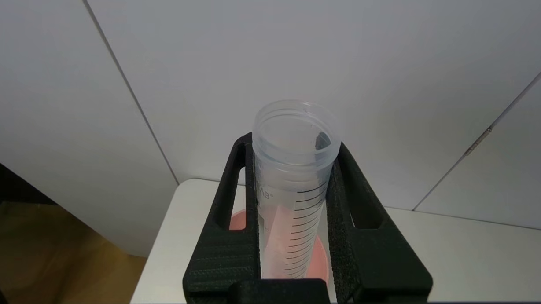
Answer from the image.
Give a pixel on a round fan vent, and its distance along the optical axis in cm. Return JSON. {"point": null, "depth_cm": null}
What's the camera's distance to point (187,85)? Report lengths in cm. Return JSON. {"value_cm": 31}
